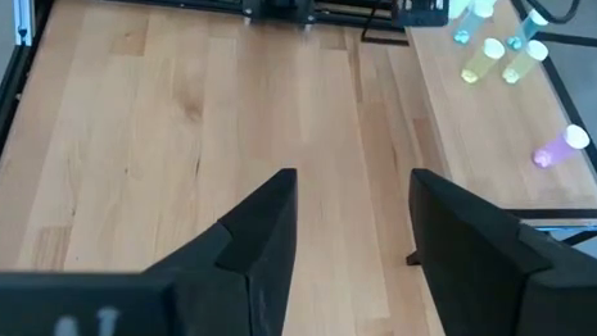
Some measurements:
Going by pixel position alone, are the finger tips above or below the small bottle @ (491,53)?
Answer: In the photo, the finger tips are below the small bottle @ (491,53).
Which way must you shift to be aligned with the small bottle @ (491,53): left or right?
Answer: Pretty sure it's right.
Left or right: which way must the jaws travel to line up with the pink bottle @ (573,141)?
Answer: The answer is right.
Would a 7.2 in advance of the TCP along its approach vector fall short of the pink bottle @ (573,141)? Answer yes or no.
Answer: Yes
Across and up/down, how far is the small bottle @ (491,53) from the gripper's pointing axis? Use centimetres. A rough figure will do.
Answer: Move 21 cm to the right and 4 cm down.
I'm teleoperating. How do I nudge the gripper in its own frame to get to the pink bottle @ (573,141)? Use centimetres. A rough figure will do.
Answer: Using the gripper's own axes, the move from the fingertips to the pink bottle @ (573,141) is 28 cm to the right, 12 cm down and 32 cm forward.
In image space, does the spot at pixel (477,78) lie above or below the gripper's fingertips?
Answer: In the picture, the spot at pixel (477,78) is above the gripper's fingertips.
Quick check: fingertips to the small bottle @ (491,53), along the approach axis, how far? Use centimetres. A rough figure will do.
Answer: 40 cm along the approach axis.
